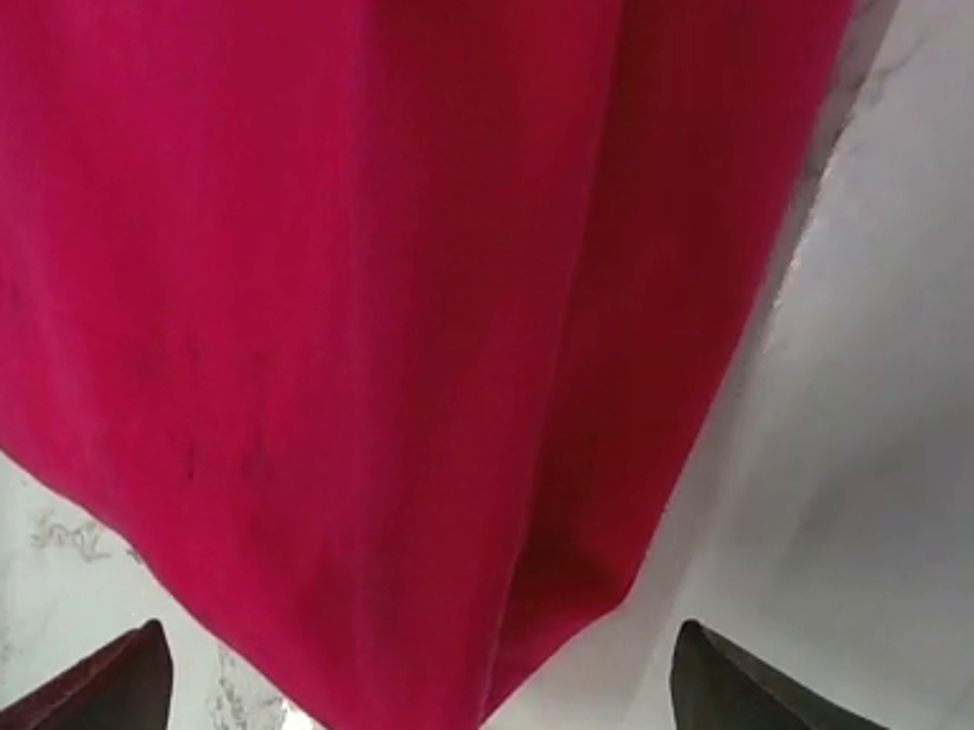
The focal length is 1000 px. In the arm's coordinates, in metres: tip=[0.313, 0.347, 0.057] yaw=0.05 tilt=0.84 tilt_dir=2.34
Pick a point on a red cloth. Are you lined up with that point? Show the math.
Red cloth: pixel (331, 235)
Spot straight below the gripper: (439, 644)
Error right in the image ~ -0.021 m
Error up in the image ~ 0.060 m
Image right, in the arm's axes = (cos(yaw), sin(yaw)) = (cos(0.05), sin(0.05)) = (0.999, 0.050)
Image up, in the arm's axes = (-sin(yaw), cos(yaw)) = (-0.050, 0.999)
Move = error right * image right + error up * image up = -0.021 * (0.999, 0.050) + 0.060 * (-0.050, 0.999) = (-0.024, 0.059) m
Goal = tip + move = (0.313, 0.347) + (-0.024, 0.059) = (0.289, 0.406) m
Distance to move = sqrt((-0.024)**2 + 0.059**2) = 0.064 m
Lined up (within 0.02 m)? 0.064 >= 0.02, so no
